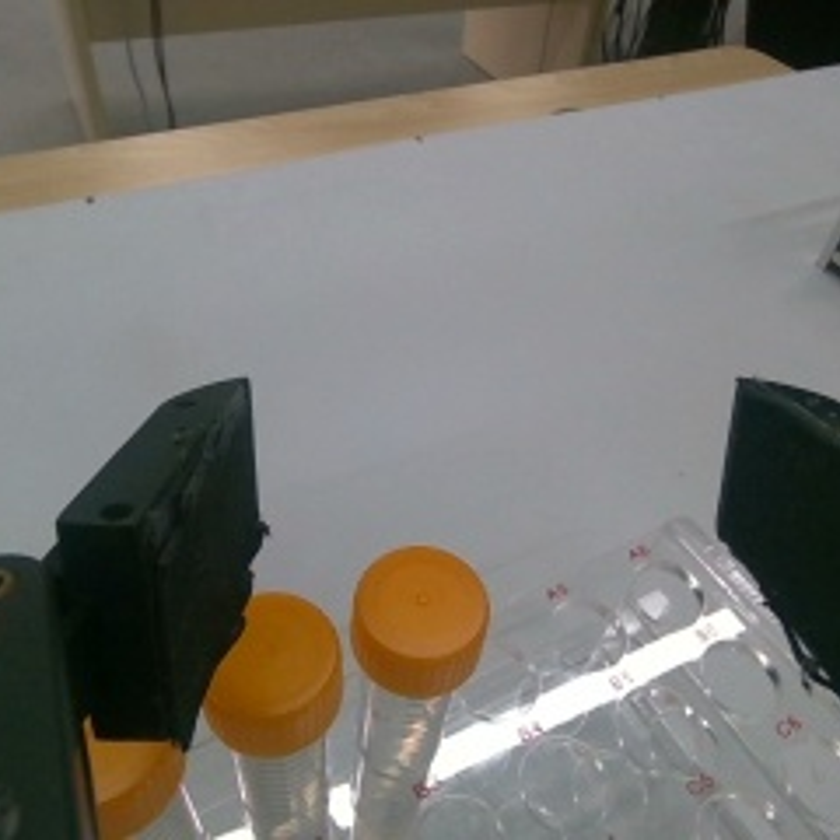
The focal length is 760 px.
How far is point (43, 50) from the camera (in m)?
2.19
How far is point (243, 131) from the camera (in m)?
0.51
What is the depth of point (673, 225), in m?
0.43
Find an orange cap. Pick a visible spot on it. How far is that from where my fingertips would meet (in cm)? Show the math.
Where the fingertips would meet: pixel (480, 433), depth ≈ 11.2 cm
Orange cap: pixel (421, 607), depth ≈ 11.4 cm
Forward = object depth − fingertip depth = 11.4 − 11.2 = 0.2 cm
Right of the fingertips ≈ -0.9 cm
Down from the fingertips ≈ 2.6 cm
Total distance = √(forward² + right² + down²) = √(0.2² + (-0.9)² + 2.6²) = 2.8 cm
